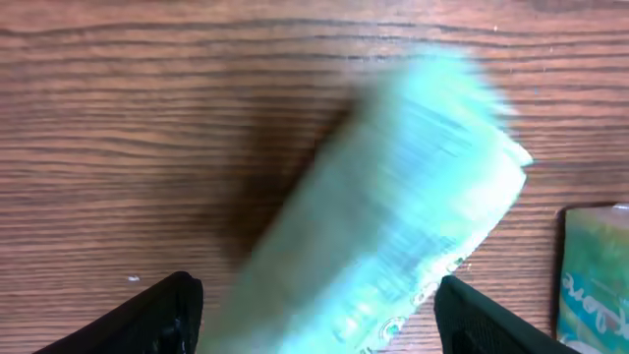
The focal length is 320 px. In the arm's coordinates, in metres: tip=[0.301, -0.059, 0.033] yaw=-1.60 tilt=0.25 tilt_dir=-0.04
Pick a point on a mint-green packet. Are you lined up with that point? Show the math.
Mint-green packet: pixel (393, 216)
Going straight down, the gripper lands at: (313, 252)
Gap right in the image ≈ 0.030 m
Gap up in the image ≈ 0.015 m
Image right, in the arm's axes = (cos(yaw), sin(yaw)) = (cos(-1.60), sin(-1.60)) = (-0.029, -1.000)
Image up, in the arm's axes = (-sin(yaw), cos(yaw)) = (1.000, -0.029)
Move = gap right · image right + gap up · image up = 0.030 · (-0.029, -1.000) + 0.015 · (1.000, -0.029) = (0.014, -0.030) m
Goal = tip + move = (0.301, -0.059) + (0.014, -0.030) = (0.315, -0.089) m
Distance to move = √(0.014² + (-0.030)²) = 0.033 m
Lined up (within 0.02 m)? 0.033 ≥ 0.02, so no
